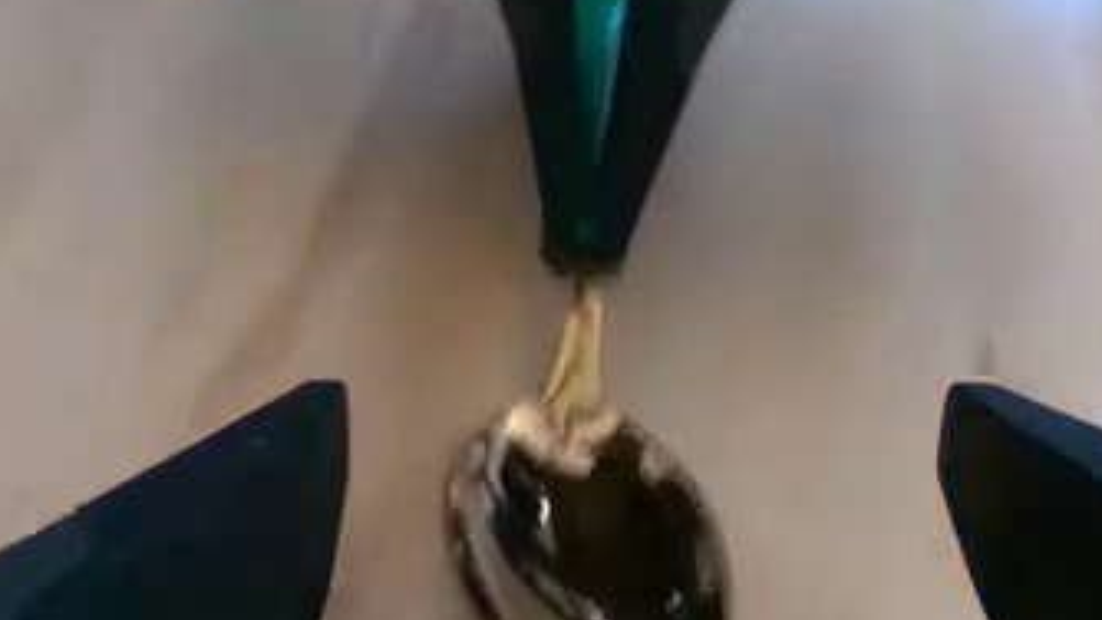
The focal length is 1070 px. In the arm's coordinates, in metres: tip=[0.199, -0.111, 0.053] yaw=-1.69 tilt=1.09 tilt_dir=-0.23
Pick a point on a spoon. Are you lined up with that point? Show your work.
Spoon: at (582, 526)
Where the gripper would land if it went straight down: (544, 583)
Error right in the image ~ 0.004 m
Error up in the image ~ 0.008 m
Image right, in the arm's axes = (cos(yaw), sin(yaw)) = (cos(-1.69), sin(-1.69)) = (-0.119, -0.993)
Image up, in the arm's axes = (-sin(yaw), cos(yaw)) = (0.993, -0.119)
Move = error right * image right + error up * image up = 0.004 * (-0.119, -0.993) + 0.008 * (0.993, -0.119) = (0.007, -0.005) m
New position = tip + move = (0.199, -0.111) + (0.007, -0.005) = (0.206, -0.116) m
Distance to move = sqrt(0.007**2 + (-0.005)**2) = 0.009 m
Lined up (within 0.02 m)? 0.009 < 0.02, so yes
